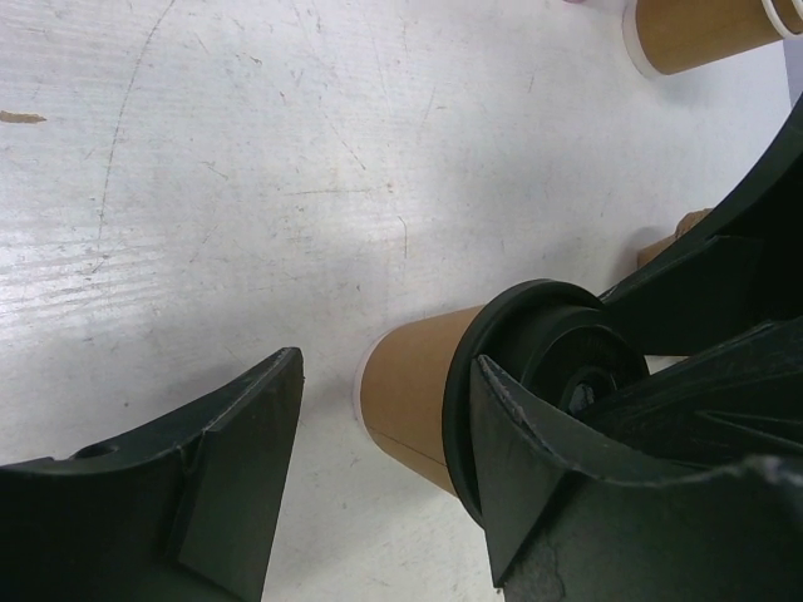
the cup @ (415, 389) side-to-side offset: 1.1 cm to the right.
